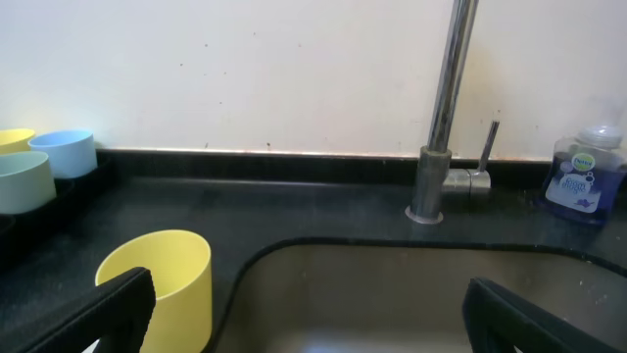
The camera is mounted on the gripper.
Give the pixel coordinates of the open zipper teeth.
The camera can't see the open zipper teeth from here.
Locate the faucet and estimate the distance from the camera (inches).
x=446, y=117, 14.3 in
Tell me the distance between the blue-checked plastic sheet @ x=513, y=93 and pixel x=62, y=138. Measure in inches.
I don't see the blue-checked plastic sheet anywhere in the frame.
